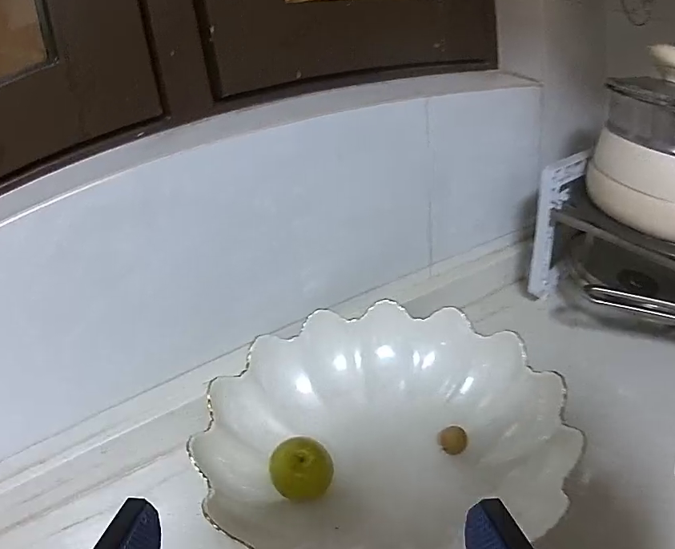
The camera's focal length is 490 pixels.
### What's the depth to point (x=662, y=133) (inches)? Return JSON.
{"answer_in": 15.1}

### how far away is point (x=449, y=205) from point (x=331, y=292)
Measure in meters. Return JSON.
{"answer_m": 0.160}

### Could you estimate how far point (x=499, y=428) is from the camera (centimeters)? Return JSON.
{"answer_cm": 37.6}

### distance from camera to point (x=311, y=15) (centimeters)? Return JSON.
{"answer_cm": 42.0}

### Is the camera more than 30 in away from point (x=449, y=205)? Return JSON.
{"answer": false}

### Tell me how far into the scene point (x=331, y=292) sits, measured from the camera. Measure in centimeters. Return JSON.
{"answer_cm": 47.3}

